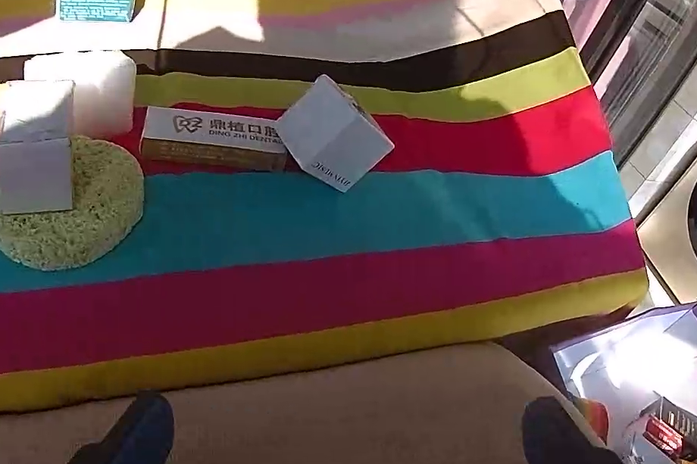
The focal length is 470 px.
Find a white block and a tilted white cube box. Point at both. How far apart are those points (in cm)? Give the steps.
White block: at (82, 98), depth ≈ 19.2 cm
Tilted white cube box: at (335, 144), depth ≈ 22.0 cm
Difference across the image ≈ 12.6 cm
Depth difference = 22.0 − 19.2 = 2.8 cm
Total distance = √(difference across the image² + depth difference²) = √(12.6² + 2.8²) = 12.9 cm
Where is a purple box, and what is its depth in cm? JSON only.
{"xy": [669, 386], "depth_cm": 43.0}
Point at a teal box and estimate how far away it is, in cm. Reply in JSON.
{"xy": [97, 1], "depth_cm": 28.8}
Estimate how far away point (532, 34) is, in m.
0.375
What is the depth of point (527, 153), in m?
0.360
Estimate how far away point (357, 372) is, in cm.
18.0
